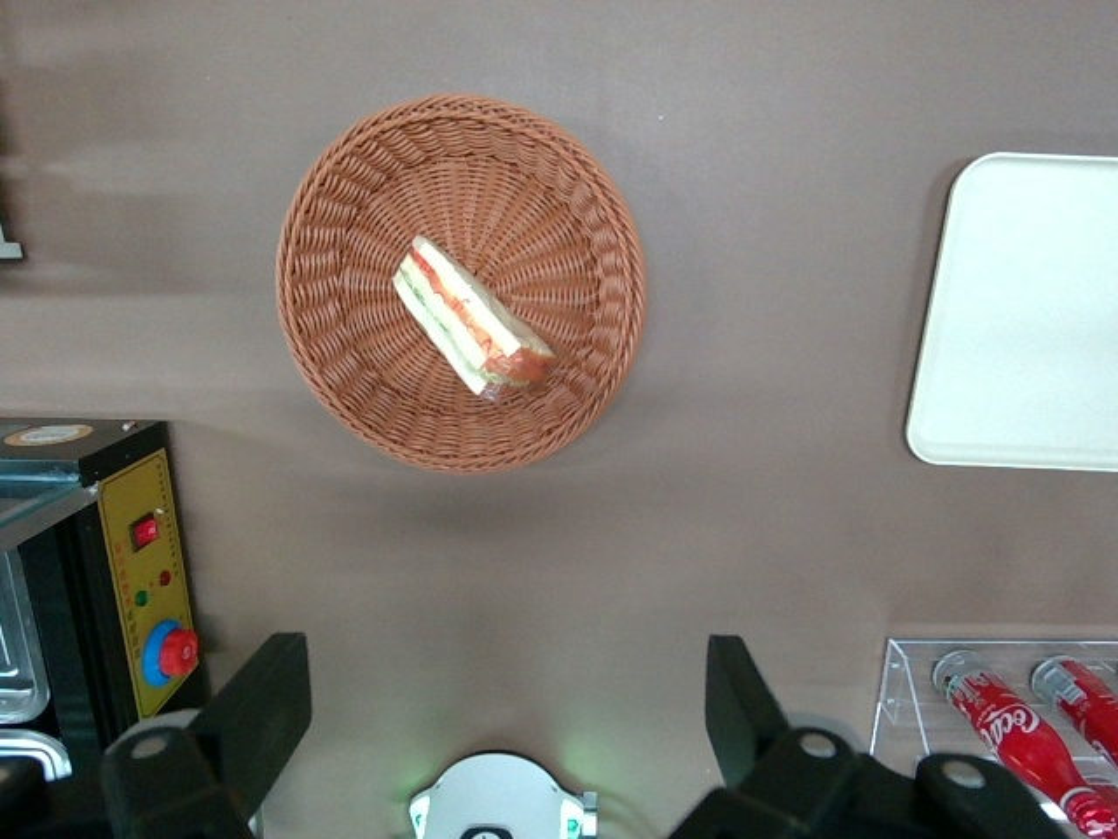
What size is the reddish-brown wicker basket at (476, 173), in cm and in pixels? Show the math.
Physical size ≈ 29.1 cm
Edge pixels: (461, 97), (461, 471)
Apparent size = 471 - 97 = 374 px
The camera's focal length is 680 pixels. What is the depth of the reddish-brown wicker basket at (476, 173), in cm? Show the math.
Distance = focal length · physical size / apparent size = 680 · 29.1 / 374 = 52.9 cm
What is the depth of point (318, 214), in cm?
53.5
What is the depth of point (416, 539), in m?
0.653
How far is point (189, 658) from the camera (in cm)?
62.1
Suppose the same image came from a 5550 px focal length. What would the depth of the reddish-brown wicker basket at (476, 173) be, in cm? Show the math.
Distance = focal length · physical size / apparent size = 5550 · 29.1 / 374 = 431.8 cm
